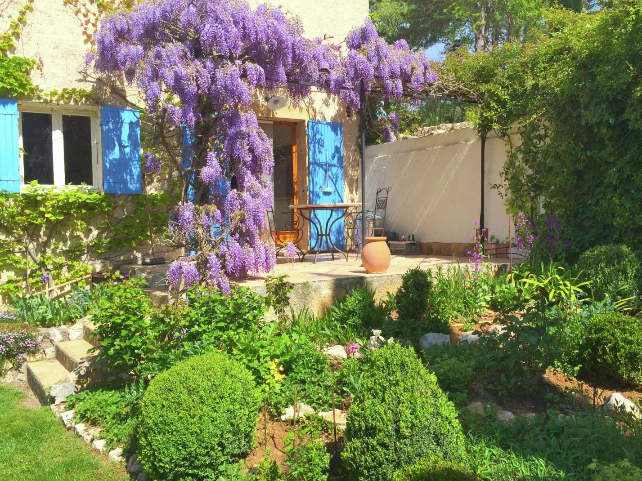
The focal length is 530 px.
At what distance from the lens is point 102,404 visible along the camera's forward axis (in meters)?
3.66

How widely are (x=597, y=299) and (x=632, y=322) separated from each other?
1097mm

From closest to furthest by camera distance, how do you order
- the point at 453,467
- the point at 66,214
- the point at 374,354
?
the point at 453,467 < the point at 374,354 < the point at 66,214

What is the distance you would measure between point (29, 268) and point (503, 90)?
629 centimetres

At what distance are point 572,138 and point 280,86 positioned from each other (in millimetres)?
3476

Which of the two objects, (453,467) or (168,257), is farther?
(168,257)

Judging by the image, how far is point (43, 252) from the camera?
619cm

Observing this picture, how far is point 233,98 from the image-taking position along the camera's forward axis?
17.0ft

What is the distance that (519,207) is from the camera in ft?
22.4

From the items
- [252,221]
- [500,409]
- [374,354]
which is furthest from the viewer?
[252,221]

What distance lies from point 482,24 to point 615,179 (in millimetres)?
11617

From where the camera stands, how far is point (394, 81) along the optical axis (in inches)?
276

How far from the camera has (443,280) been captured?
16.4 ft

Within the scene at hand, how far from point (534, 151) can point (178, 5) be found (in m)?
4.29

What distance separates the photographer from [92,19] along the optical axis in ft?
21.3

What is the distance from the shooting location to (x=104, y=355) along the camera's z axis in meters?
3.59

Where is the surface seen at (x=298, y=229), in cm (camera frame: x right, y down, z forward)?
(-32, -16, 756)

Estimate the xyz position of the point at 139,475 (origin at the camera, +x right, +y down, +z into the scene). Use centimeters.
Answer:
(-103, 133, 299)

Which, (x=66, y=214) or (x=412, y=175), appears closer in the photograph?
(x=66, y=214)

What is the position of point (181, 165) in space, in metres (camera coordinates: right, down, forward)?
(-1.60, -0.86, 6.05)

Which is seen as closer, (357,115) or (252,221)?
(252,221)

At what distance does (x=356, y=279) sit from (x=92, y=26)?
4.54 metres

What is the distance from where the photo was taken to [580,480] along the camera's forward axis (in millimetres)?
2390
